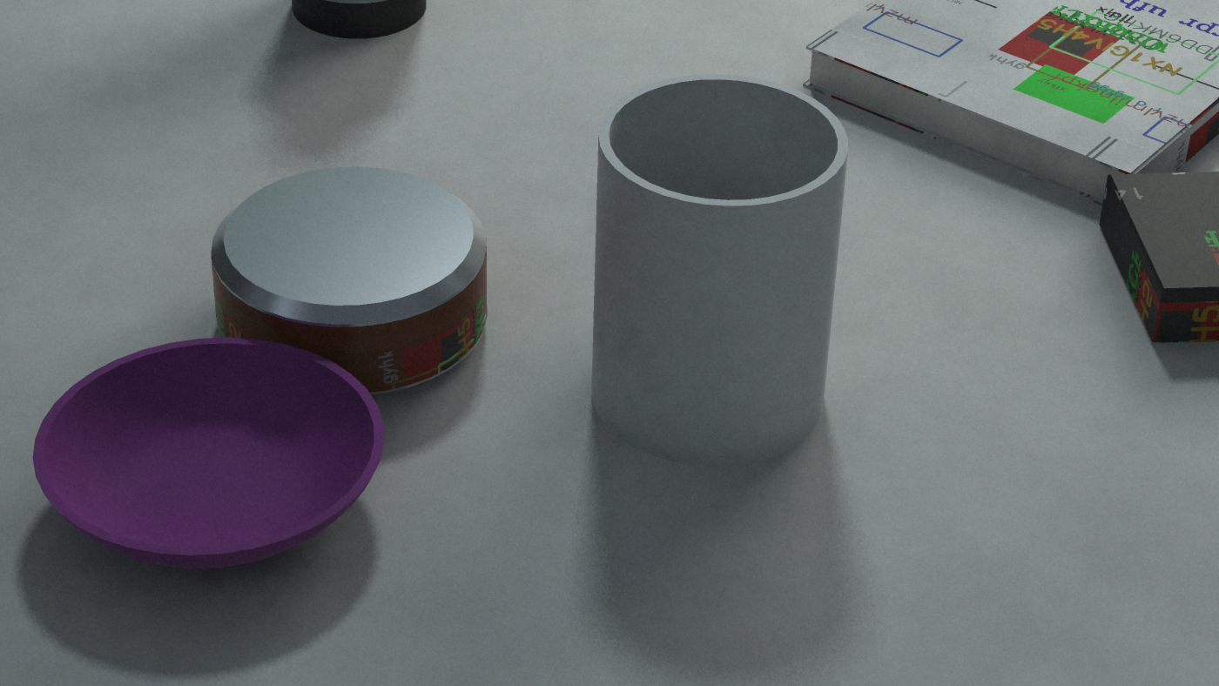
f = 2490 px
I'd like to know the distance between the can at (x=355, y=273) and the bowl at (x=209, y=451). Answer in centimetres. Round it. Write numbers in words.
Seven centimetres
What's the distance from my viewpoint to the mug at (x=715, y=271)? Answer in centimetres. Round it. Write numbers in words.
Seventy centimetres
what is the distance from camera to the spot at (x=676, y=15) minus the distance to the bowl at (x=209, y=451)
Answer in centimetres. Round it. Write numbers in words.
Twenty-three centimetres
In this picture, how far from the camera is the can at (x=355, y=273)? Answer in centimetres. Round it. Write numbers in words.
Seventy-five centimetres
